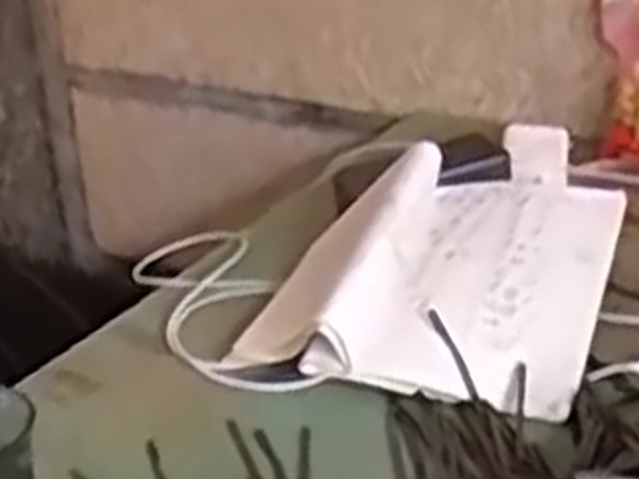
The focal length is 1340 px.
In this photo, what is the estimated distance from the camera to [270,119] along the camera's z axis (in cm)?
139.7

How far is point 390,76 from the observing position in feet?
4.206

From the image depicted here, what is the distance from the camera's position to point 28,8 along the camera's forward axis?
5.019 ft

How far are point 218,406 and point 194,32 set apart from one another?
69.6cm

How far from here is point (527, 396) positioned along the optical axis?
0.804 m

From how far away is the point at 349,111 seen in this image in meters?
1.335

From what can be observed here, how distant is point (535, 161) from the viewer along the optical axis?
40.53 inches

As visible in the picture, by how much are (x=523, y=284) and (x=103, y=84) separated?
2.461 ft

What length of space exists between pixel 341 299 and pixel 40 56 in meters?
0.827

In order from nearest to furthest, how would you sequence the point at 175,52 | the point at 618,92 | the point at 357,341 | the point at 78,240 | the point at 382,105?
the point at 357,341, the point at 618,92, the point at 382,105, the point at 175,52, the point at 78,240

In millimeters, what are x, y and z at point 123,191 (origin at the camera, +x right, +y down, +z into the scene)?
(-231, -57, 1578)

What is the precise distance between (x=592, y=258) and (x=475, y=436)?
0.176m

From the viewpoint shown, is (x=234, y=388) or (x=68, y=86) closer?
(x=234, y=388)

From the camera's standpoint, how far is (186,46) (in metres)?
1.460

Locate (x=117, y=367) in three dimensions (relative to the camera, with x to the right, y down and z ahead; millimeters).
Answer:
(-134, 85, 889)

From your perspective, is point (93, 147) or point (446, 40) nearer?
point (446, 40)

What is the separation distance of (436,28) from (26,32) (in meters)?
0.559

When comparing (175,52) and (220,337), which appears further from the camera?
(175,52)

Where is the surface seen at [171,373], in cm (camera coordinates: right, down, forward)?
(-9.7, 8.7, 87.9)

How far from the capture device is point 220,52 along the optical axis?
1.434 m

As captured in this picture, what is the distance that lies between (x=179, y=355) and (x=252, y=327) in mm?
54

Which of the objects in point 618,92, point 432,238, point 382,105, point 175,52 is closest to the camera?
point 432,238

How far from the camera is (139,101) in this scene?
1.462 meters
